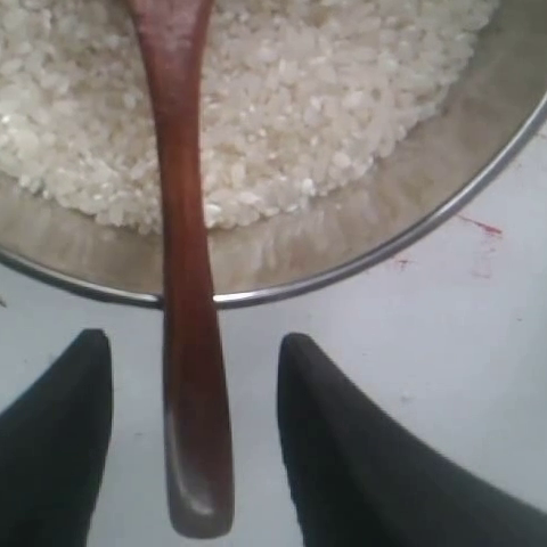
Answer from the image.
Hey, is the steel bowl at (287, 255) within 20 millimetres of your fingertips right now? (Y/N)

N

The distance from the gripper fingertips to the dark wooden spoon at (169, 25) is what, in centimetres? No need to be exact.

7

